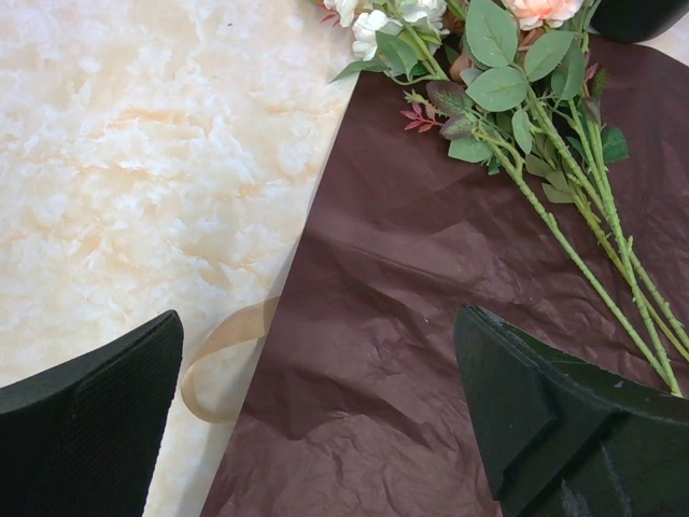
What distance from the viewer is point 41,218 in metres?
0.343

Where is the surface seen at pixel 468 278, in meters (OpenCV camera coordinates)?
(0.098, 0.016, 0.371)

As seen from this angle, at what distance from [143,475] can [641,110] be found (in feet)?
1.549

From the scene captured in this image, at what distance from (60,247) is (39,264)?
2.0cm

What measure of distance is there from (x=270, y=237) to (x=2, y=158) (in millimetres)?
218

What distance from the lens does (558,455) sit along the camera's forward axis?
0.289 feet

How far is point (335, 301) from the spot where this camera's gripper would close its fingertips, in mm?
202

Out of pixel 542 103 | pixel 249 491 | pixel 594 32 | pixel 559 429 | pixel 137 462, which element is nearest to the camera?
pixel 559 429

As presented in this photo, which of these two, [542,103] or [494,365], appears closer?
[494,365]

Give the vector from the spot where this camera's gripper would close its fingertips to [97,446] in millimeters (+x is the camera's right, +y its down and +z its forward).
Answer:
(-42, 18, -60)

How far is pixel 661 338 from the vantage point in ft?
1.257

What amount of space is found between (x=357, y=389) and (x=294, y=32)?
0.299 meters

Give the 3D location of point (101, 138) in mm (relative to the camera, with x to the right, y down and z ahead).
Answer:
(-193, -96, 360)

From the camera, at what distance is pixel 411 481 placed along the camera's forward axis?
0.329m

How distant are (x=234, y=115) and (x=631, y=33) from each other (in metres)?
0.356

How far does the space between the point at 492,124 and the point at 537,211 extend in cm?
7.8

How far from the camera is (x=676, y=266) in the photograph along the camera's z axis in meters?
0.395

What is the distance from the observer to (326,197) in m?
0.370

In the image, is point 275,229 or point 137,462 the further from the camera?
point 275,229

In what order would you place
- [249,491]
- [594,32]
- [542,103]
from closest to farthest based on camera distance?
[249,491]
[542,103]
[594,32]

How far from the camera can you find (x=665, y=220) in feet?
1.321

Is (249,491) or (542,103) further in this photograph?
(542,103)

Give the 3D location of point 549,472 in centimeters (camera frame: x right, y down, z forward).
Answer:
(4.0, 4.1, 9.1)

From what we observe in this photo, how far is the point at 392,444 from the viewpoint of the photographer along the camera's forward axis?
330 millimetres

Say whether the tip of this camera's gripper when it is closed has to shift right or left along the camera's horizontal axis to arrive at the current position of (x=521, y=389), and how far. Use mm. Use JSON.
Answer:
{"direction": "right", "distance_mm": 45}

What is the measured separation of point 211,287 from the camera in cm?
34.9

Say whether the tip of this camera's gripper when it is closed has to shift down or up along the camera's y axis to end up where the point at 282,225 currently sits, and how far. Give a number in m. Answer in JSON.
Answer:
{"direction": "up", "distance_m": 0.045}
